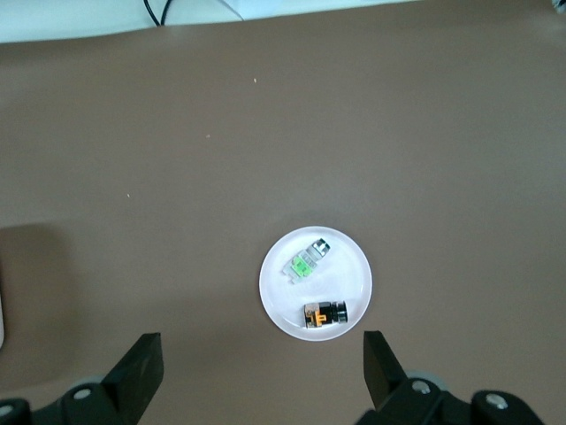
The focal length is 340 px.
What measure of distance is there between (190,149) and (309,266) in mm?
282

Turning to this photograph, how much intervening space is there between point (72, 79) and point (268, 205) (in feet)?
1.322

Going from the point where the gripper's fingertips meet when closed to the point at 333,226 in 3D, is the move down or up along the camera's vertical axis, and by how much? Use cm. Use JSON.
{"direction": "up", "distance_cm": 3.9}

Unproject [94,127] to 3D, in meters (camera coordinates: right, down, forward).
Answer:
(-0.326, -0.147, 0.580)

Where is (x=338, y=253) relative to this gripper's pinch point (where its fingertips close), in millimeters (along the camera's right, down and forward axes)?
(100, 7, 411)

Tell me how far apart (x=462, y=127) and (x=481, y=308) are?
317 millimetres

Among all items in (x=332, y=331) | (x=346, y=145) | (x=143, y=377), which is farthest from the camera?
(x=346, y=145)

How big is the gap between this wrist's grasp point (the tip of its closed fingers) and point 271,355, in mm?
433

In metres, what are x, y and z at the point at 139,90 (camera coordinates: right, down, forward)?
(-0.252, -0.213, 0.588)

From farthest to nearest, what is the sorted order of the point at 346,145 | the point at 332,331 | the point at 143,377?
1. the point at 346,145
2. the point at 332,331
3. the point at 143,377

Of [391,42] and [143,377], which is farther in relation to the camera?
[391,42]

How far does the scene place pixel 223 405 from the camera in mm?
551

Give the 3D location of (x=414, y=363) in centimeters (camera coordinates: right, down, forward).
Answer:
(21.6, 25.0, 56.8)

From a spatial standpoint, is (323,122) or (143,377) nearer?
(143,377)

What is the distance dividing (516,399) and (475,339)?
22.42 inches

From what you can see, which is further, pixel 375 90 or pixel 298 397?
pixel 375 90

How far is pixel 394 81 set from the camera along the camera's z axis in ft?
1.994

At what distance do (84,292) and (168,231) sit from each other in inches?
6.61

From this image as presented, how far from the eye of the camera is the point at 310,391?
55.8cm

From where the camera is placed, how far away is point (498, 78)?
616 millimetres

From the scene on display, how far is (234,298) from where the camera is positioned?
566 millimetres

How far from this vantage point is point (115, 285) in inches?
22.03

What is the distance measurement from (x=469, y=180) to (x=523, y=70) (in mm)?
232

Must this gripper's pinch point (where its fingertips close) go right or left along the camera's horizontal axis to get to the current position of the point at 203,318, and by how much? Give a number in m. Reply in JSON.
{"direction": "left", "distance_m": 0.123}

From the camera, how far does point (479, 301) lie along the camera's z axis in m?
0.581

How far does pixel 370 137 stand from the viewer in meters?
0.598

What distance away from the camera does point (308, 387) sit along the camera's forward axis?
559 mm
